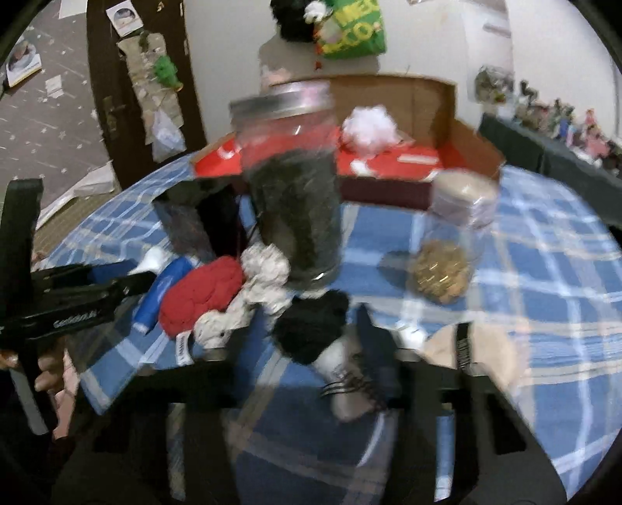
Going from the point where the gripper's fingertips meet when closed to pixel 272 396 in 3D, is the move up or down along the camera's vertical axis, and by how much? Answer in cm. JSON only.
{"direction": "down", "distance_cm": 4.2}

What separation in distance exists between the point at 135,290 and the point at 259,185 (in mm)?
136

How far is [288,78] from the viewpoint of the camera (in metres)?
1.152

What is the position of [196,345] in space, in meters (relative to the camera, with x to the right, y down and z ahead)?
(-0.074, 0.064, 0.135)

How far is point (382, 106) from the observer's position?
373 mm

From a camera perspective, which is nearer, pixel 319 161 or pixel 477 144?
pixel 319 161

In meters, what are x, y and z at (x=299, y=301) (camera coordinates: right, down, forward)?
(-0.005, 0.028, 0.125)

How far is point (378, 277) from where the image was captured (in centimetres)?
16.8

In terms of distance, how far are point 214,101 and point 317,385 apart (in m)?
1.842

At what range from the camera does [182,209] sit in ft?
0.519

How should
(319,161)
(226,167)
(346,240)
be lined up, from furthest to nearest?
1. (226,167)
2. (346,240)
3. (319,161)

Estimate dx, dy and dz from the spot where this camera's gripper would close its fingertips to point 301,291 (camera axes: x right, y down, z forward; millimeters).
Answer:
(-6, -6, 35)

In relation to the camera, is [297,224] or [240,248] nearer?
[297,224]

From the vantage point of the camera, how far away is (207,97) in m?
1.384

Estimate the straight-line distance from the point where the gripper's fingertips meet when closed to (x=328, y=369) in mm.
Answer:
33

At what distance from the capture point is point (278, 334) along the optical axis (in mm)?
118

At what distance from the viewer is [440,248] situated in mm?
125

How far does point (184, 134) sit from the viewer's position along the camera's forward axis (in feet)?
4.575

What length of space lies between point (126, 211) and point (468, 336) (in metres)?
0.490

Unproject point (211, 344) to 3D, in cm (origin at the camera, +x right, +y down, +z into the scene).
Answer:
(-5.5, 5.5, 12.0)

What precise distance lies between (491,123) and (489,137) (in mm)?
77

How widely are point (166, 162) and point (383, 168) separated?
1.466 metres

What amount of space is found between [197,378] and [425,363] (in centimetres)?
7.7

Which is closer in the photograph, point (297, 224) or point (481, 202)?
point (481, 202)

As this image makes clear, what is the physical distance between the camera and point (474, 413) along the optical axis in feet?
0.143

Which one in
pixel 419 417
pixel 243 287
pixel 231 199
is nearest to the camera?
pixel 419 417

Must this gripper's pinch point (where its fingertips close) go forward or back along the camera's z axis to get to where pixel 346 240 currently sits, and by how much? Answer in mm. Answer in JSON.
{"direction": "forward", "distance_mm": 75}
